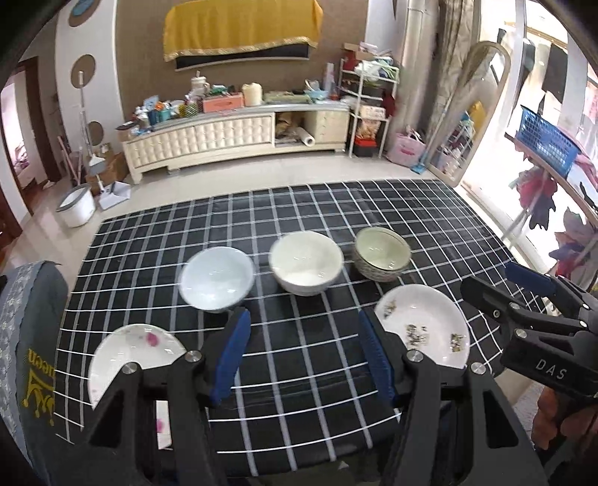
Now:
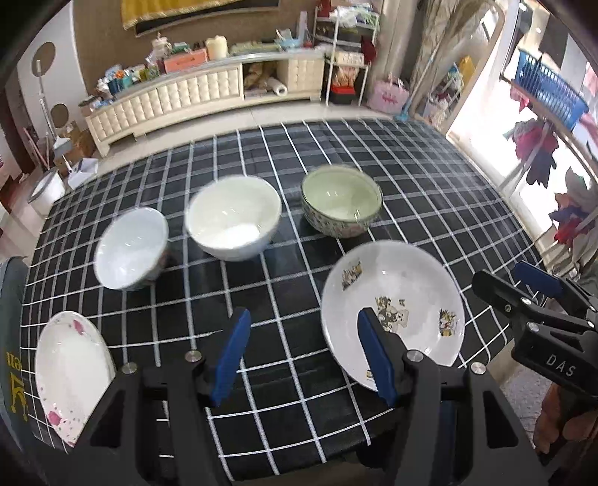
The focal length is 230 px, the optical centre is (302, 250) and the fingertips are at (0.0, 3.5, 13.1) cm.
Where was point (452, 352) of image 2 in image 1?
[459, 364]
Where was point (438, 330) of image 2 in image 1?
[450, 348]
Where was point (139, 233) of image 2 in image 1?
[220, 267]
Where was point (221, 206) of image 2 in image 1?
[294, 253]
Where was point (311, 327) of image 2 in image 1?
[358, 348]
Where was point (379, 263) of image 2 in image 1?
[409, 301]
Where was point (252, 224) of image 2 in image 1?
[317, 269]
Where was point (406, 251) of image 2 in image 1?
[427, 292]
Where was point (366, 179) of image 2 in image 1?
[398, 237]
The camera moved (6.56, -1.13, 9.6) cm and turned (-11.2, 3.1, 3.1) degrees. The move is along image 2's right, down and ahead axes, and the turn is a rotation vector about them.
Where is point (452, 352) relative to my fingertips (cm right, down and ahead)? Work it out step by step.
Match in image 1: (459, 364)
Lens distortion: too large to triangulate
Depth by eye ≈ 19.7 cm
Right of the camera ≈ 16.7 cm
Down from the camera ≈ 11.3 cm
Offset = (right, down, depth) − fingertips = (16.7, 11.3, 19.7) − (0.0, 3.5, 13.1) = (16.7, 7.8, 6.6) cm
Would closing now pinch that exact spot? no
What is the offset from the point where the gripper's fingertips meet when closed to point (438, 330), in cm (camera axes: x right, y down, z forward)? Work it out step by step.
Match in image 1: (450, 348)
Lens distortion: too large to triangulate
Depth by eye ≈ 23.1 cm
Right of the camera ≈ 16.5 cm
Down from the camera ≈ 9.7 cm
Offset = (right, down, depth) − fingertips = (16.5, 9.7, 23.1) − (0.0, 3.5, 13.1) = (16.5, 6.2, 10.0) cm
Would closing now pinch that exact spot? no
